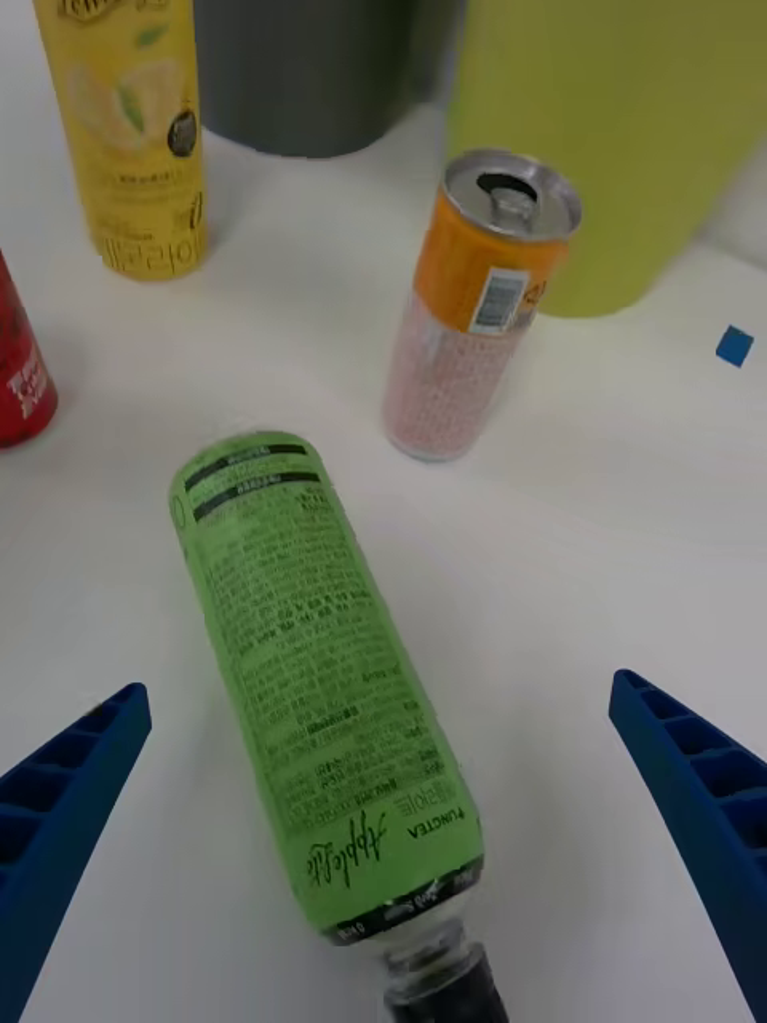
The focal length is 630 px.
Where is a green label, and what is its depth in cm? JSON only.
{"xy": [358, 787], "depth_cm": 17.8}
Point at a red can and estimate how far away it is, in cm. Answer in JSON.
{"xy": [27, 400], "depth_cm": 26.5}
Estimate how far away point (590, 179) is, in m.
0.32
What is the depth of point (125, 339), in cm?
32.5
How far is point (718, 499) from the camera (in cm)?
34.1
